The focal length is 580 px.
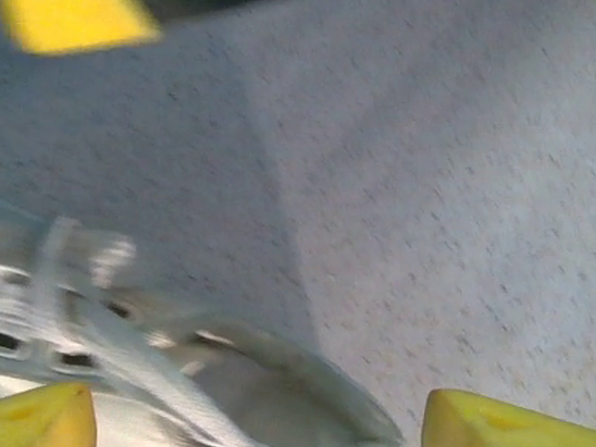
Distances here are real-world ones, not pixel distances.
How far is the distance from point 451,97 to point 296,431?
290mm

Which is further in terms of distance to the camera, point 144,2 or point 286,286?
point 286,286

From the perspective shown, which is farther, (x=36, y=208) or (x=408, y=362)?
(x=408, y=362)

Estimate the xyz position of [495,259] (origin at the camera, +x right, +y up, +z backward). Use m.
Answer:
(0.118, -0.021, -0.361)

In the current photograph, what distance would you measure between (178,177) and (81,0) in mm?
211

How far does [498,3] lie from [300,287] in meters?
0.33

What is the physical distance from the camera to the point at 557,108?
451mm

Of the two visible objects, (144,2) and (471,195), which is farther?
(471,195)

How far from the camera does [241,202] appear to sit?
1.067ft

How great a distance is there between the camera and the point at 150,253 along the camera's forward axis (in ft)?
0.96

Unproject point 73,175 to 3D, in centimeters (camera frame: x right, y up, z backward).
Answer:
(-12.0, 2.6, -30.1)

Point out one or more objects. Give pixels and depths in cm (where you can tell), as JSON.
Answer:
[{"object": "sneaker", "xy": [70, 371], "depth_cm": 18.4}, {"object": "lace", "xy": [205, 423]}]

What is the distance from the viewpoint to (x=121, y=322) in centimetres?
17.3

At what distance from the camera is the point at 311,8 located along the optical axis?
0.42 m

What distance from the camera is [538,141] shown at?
1.396ft

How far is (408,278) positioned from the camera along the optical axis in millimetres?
335

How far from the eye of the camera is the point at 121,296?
196 mm

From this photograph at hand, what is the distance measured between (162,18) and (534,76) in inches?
16.20
